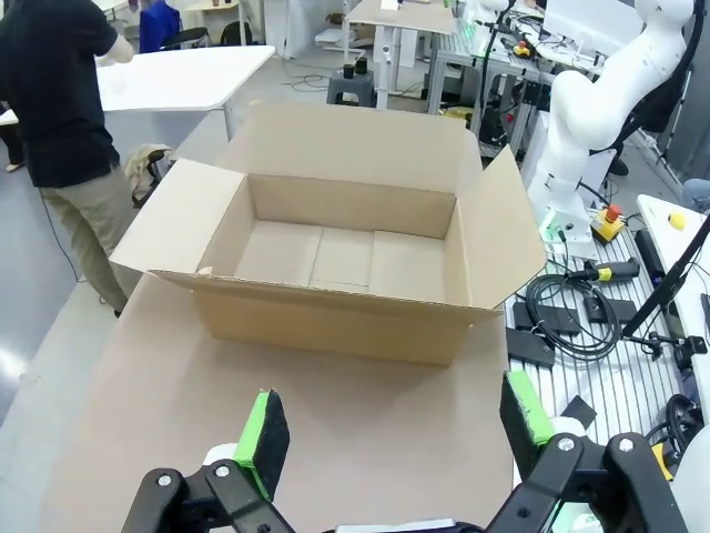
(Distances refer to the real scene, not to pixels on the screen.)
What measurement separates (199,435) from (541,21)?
348.4 centimetres

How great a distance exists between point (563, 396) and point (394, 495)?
1.393ft

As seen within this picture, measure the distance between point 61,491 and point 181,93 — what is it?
45.93 inches

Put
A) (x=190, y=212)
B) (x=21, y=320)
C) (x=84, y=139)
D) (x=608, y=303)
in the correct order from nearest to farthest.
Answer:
(x=190, y=212)
(x=608, y=303)
(x=84, y=139)
(x=21, y=320)

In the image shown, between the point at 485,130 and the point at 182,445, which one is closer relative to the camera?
the point at 182,445

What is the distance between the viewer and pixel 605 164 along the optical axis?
1.61 metres

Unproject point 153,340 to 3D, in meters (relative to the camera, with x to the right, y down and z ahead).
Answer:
(-0.295, 0.102, 0.540)

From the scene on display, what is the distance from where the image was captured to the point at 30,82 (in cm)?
70.3

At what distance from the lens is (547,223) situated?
890mm

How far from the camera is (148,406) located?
47.3cm

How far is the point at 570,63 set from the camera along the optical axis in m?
1.81

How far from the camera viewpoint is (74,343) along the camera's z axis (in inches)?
56.79

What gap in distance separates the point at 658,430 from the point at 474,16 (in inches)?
96.37

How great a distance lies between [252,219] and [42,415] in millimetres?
1382

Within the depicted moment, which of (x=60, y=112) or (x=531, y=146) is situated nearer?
(x=60, y=112)

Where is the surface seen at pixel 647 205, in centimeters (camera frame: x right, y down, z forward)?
(88.5, -19.7, 96.8)

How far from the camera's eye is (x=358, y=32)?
3.76 m

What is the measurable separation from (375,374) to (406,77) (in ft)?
11.67

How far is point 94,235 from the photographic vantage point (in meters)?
1.25

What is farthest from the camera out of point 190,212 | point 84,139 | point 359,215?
point 84,139

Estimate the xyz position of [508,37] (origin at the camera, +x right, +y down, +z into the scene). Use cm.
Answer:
(102.7, -154.2, 219.6)

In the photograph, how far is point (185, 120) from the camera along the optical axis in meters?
2.72

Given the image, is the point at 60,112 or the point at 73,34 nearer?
the point at 73,34
